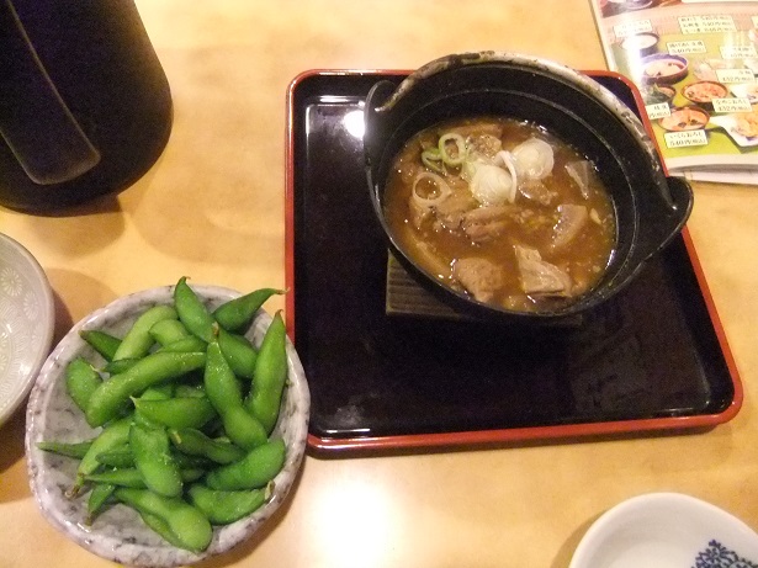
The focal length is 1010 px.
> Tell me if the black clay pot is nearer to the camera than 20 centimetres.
No
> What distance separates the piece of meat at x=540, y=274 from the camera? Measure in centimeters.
About 51.7 centimetres.
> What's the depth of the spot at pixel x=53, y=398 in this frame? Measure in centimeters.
Looks like 47.0 centimetres.
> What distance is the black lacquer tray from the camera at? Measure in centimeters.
Its depth is about 53.3 centimetres.
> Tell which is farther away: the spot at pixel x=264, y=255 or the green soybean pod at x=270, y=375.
The spot at pixel x=264, y=255 is more distant.
